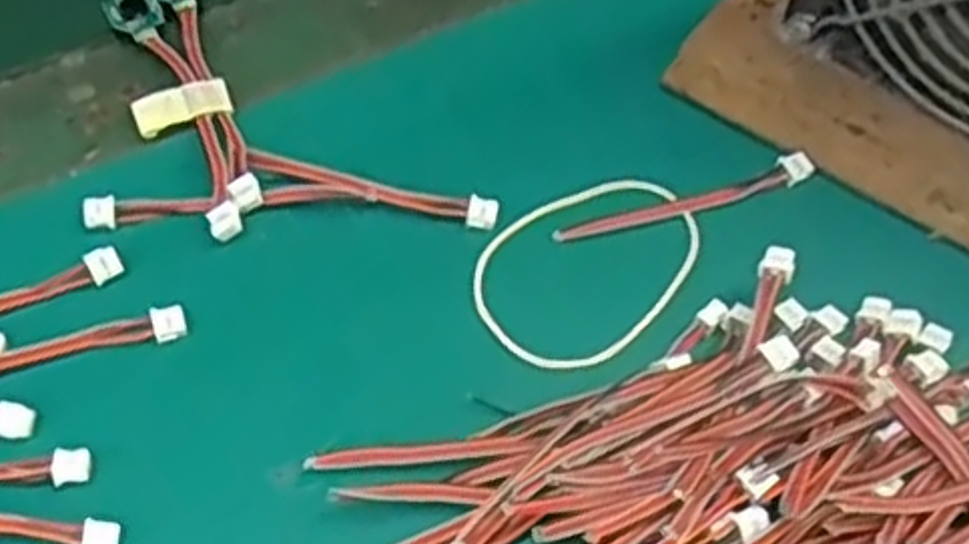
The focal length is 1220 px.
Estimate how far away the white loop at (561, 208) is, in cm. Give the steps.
Edges: (504, 351), (668, 187)
Actual size ≈ 6.1 cm
Size in the image = √((668 − 504)² + (351 − 187)²) = 232 px
Depth = focal length × actual size ÷ size in the image = 1220 × 6.1 ÷ 232 = 32.1 cm
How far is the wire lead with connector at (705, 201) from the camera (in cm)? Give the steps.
Edges: (558, 243), (812, 163)
Actual size ≈ 7.3 cm
Size in the image = √((812 − 558)² + (243 − 163)²) = 266 px
Depth = focal length × actual size ÷ size in the image = 1220 × 7.3 ÷ 266 = 33.5 cm
